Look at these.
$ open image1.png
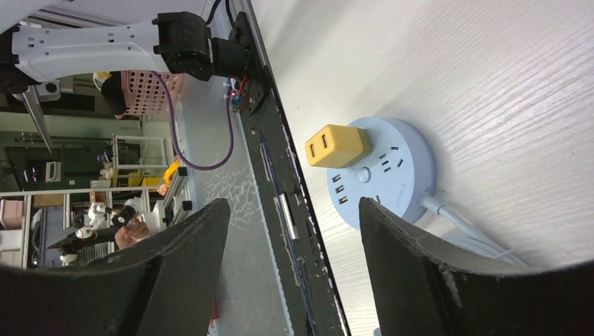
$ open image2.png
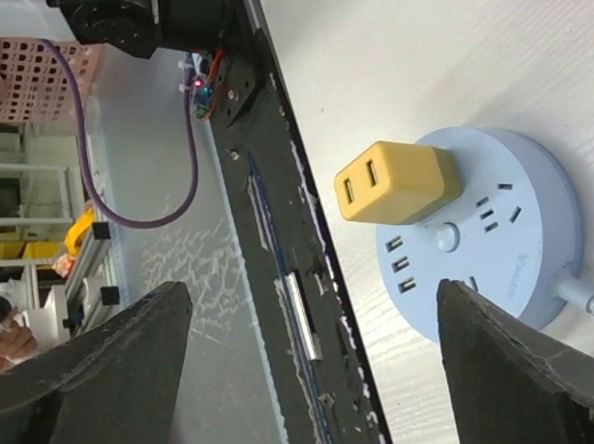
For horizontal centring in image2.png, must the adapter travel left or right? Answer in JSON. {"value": "left"}
